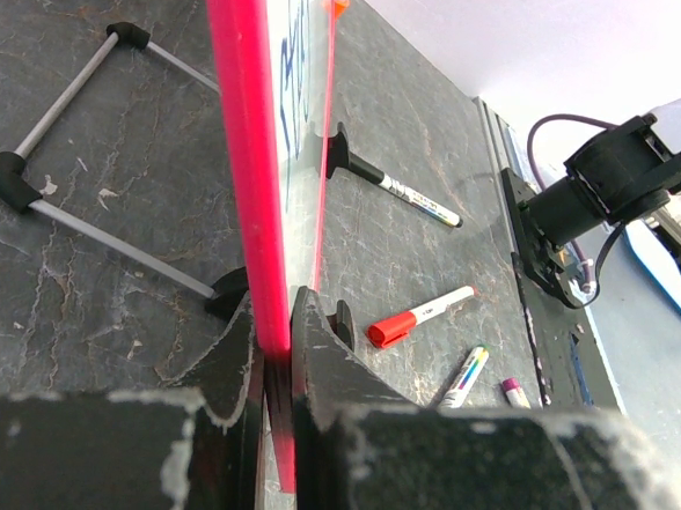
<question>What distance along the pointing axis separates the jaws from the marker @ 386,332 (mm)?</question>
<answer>56 mm</answer>
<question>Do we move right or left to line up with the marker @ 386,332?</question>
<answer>Right</answer>
